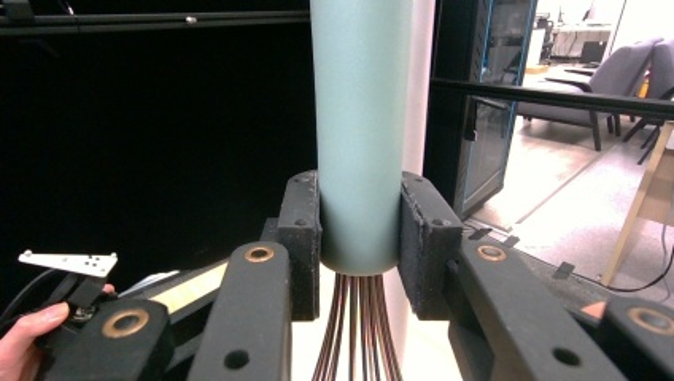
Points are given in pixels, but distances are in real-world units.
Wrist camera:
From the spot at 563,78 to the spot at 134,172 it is 3.10 m.
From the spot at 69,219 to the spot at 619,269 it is 2.05 m.
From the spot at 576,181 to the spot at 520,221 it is 0.70 m.
